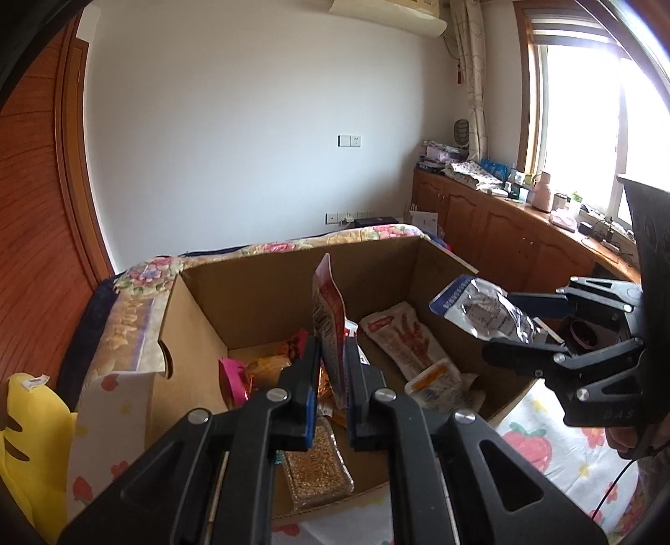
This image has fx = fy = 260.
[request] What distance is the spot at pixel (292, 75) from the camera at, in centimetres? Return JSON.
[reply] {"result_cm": 129.4}
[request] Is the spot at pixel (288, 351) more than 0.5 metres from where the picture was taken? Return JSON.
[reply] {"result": false}
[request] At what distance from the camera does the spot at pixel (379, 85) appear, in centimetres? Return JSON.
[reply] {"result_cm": 147.6}
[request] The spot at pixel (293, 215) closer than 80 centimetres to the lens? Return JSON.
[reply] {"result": false}
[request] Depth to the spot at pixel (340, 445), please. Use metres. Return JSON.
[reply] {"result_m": 0.207}
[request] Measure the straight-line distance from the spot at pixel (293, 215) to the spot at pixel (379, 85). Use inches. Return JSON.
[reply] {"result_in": 47.3}
